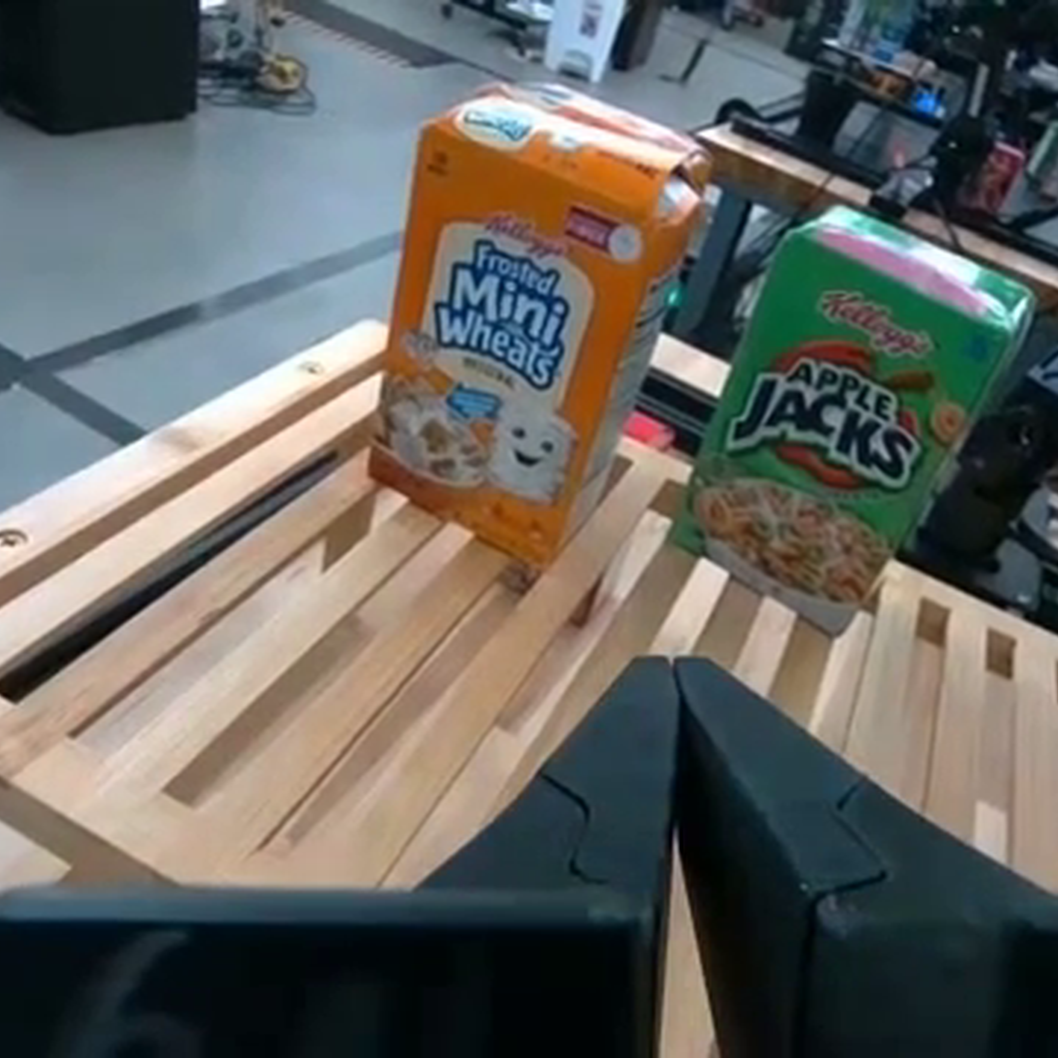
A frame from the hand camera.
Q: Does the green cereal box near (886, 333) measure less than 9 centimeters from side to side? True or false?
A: true
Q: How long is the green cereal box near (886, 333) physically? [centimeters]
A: Approximately 12.5 centimeters.
